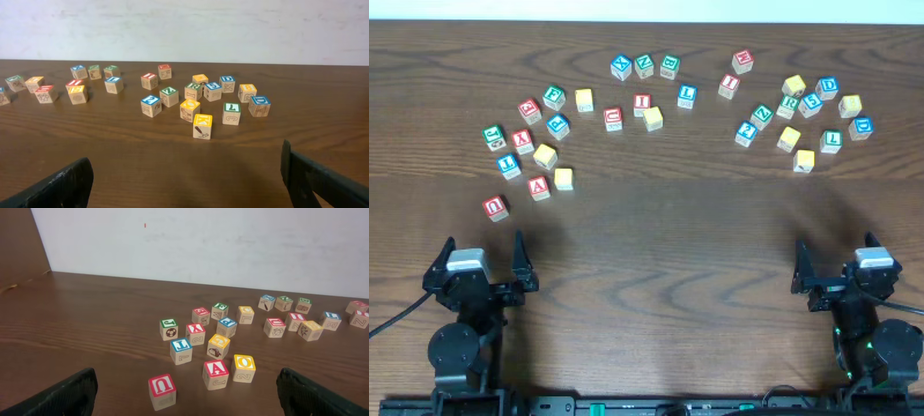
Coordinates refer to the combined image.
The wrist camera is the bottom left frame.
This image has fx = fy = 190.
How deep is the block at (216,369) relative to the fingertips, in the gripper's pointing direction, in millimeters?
Around 138 millimeters forward.

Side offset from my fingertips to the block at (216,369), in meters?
0.045 meters to the right, roughly.

